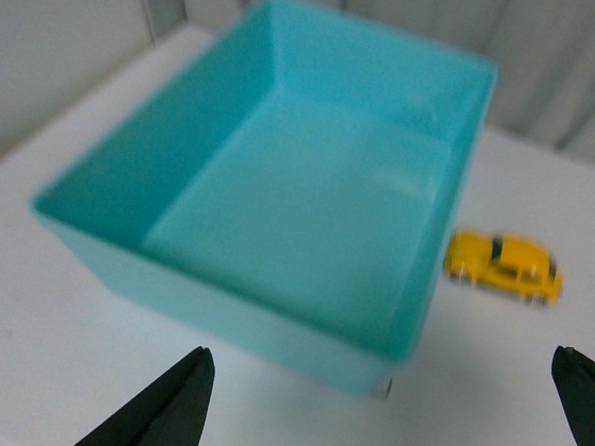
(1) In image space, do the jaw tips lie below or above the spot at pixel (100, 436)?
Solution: The jaw tips appear above the spot at pixel (100, 436) in the shot.
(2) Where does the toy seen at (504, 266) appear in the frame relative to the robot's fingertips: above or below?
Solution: In the frame, the toy seen at (504, 266) is above the robot's fingertips.
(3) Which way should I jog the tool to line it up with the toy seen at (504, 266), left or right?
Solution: I'm going with right.
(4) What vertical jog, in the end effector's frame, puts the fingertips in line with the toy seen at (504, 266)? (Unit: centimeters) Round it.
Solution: Move the gripper 11 centimeters down.
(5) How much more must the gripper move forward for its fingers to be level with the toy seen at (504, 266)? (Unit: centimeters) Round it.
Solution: Around 23 centimeters to go.
